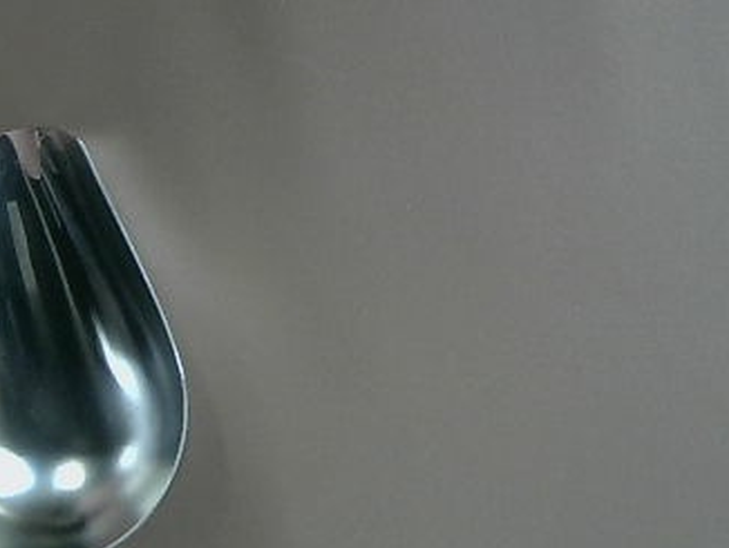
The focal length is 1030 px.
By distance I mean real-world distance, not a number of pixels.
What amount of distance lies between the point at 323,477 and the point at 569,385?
0.095m

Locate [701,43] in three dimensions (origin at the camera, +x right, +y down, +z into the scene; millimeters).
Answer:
(120, -82, 364)

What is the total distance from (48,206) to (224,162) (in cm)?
6.2

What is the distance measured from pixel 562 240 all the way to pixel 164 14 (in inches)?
6.45

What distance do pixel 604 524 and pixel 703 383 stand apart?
0.203 ft

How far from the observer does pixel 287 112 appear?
0.368 m

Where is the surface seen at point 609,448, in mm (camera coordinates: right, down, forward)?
(88, 63, 377)

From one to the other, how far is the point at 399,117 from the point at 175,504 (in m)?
0.161

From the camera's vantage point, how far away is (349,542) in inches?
14.98

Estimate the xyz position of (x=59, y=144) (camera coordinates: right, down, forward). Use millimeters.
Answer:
(-105, -45, 354)

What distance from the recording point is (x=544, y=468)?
378mm

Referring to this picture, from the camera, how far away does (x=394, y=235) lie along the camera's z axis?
1.217ft

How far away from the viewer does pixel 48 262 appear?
0.353 meters

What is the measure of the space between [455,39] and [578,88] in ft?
0.155

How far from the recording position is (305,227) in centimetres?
37.1

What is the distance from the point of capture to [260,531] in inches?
14.98

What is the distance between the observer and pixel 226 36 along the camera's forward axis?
14.39 inches

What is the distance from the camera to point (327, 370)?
375mm
